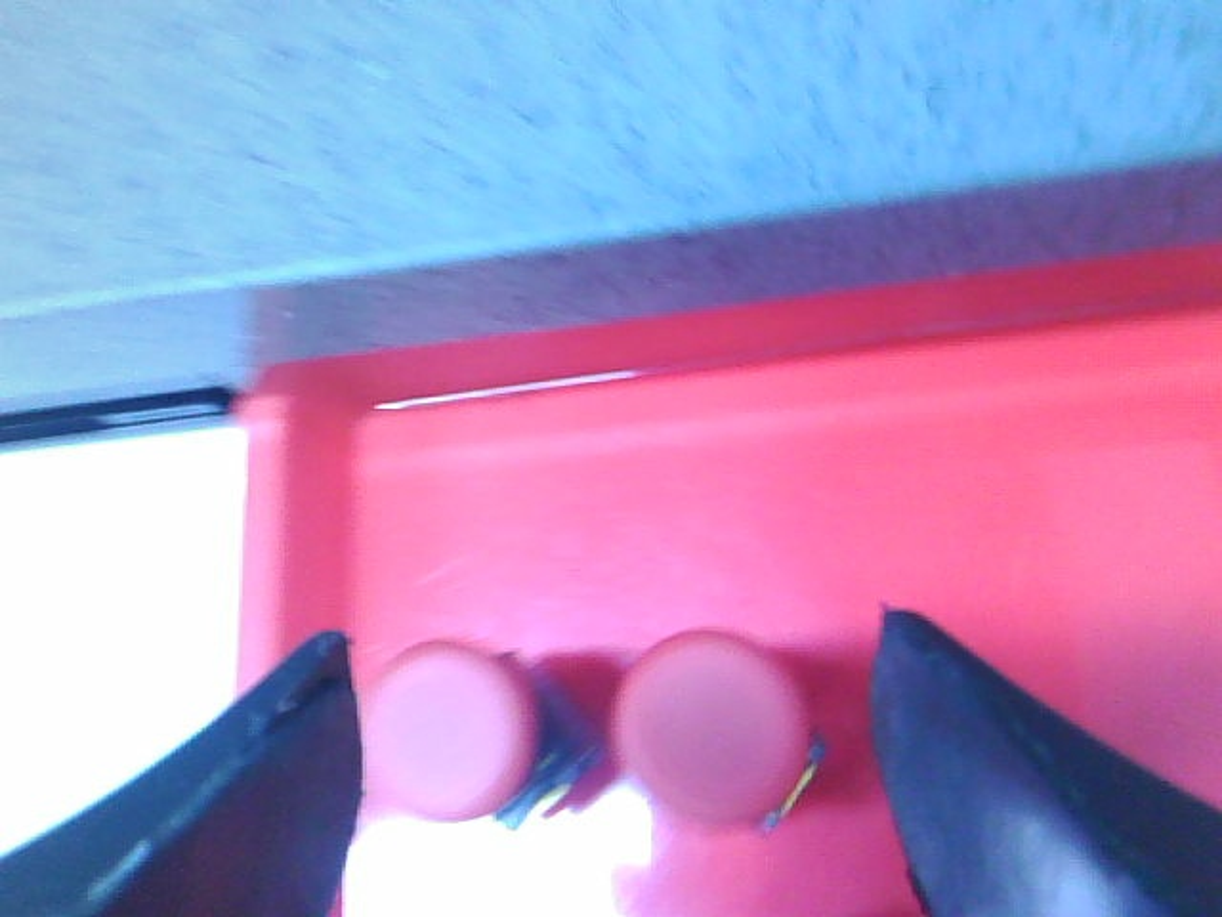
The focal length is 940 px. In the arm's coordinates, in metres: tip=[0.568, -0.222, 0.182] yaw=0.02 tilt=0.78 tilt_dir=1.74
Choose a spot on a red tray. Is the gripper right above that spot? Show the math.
Red tray: at (766, 469)
Spot straight below the gripper: (686, 751)
Gap right in the image ≈ 0.023 m
Gap up in the image ≈ 0.084 m
Image right, in the arm's axes = (cos(yaw), sin(yaw)) = (cos(0.02), sin(0.02)) = (1.000, 0.020)
Image up, in the arm's axes = (-sin(yaw), cos(yaw)) = (-0.020, 1.000)
Move = gap right · image right + gap up · image up = 0.023 · (1.000, 0.020) + 0.084 · (-0.020, 1.000) = (0.021, 0.084) m
Target = tip + move = (0.568, -0.222) + (0.021, 0.084) = (0.589, -0.138) m
Length of the move = √(0.021² + 0.084²) = 0.087 m
Lined up (within 0.02 m)? 0.087 ≥ 0.02, so no
